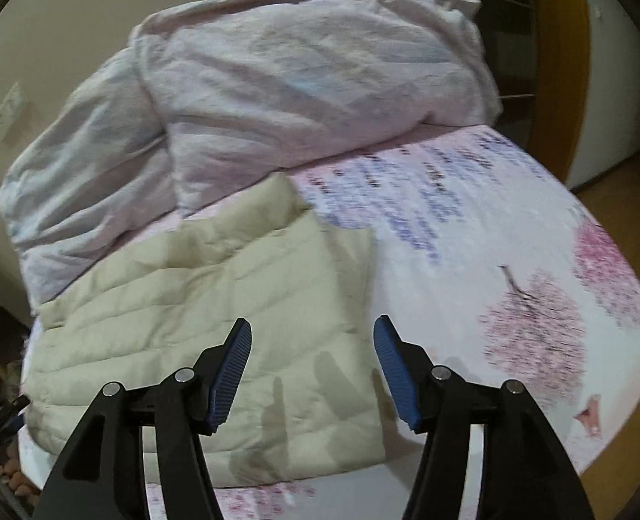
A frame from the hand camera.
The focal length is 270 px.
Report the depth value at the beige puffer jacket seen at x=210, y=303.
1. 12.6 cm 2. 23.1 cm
2
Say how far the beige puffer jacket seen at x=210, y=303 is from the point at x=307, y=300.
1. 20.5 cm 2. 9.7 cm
2
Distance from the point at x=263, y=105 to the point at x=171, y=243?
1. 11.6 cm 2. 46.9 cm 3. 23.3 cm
3
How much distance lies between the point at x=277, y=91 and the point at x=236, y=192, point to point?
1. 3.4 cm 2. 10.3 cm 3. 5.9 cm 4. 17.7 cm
4
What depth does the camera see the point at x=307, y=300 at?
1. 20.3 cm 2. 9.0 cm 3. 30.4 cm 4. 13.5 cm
1
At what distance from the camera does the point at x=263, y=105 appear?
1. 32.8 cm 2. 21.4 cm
1
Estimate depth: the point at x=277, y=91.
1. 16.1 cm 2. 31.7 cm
2
